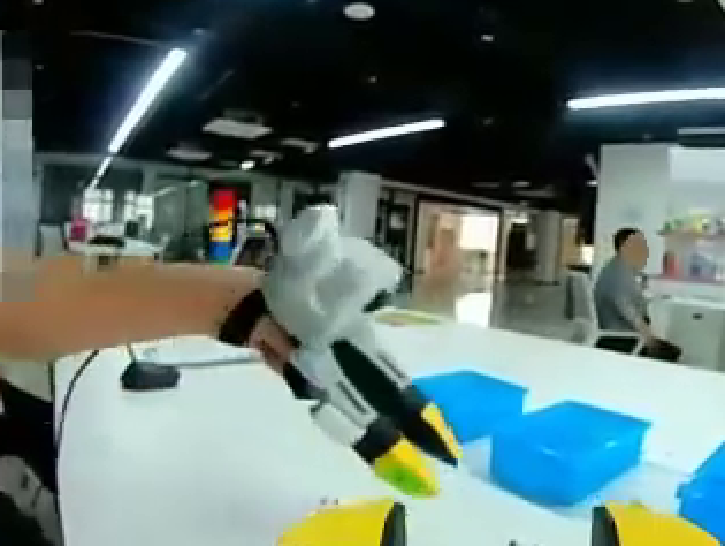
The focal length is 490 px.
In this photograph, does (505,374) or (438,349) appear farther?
(438,349)

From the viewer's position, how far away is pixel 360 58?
3.994 meters

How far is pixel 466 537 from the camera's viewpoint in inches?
14.11

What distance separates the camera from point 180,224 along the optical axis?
5790 mm

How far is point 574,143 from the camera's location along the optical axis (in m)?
4.533

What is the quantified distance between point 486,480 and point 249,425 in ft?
1.013

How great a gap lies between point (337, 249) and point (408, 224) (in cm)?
464.2

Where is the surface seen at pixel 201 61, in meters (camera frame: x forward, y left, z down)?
(4.294, 1.692, -2.015)

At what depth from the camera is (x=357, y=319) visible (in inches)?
13.30

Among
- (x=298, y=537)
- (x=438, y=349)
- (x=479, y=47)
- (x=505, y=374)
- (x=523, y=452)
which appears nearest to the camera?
(x=298, y=537)

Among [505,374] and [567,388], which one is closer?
[567,388]

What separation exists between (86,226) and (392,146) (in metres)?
4.039

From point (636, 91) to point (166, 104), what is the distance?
516.7cm

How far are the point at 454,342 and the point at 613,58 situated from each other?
120.50 inches

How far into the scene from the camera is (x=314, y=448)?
54.7cm

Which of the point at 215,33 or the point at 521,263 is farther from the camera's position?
the point at 521,263

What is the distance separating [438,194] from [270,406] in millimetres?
4386

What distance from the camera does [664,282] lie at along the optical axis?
3537mm

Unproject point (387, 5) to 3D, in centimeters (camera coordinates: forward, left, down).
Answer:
(309.1, -7.7, -188.2)

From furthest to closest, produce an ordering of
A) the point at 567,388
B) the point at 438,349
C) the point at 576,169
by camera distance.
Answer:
the point at 576,169
the point at 438,349
the point at 567,388

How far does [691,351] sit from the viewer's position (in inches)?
102.92

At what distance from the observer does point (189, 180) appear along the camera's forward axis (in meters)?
5.891

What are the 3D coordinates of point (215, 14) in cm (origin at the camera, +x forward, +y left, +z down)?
(343.5, 131.8, -202.6)
